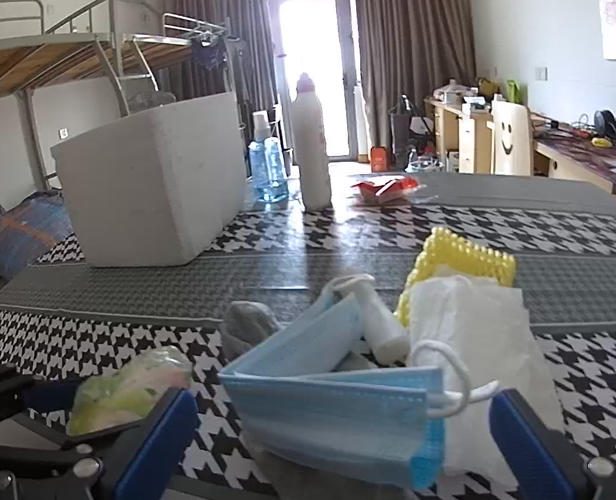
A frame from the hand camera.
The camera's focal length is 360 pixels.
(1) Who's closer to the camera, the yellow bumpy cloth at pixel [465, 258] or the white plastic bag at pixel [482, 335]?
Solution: The white plastic bag.
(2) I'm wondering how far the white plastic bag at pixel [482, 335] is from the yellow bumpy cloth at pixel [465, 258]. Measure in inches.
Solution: ~3.3 inches.
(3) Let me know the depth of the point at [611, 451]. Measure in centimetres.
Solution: ~10.7 centimetres.
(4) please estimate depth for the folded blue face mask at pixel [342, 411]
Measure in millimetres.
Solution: ~107 millimetres.
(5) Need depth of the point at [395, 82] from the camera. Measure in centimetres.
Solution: ~329.0 centimetres.
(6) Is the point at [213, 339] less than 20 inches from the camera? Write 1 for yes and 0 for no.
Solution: 1
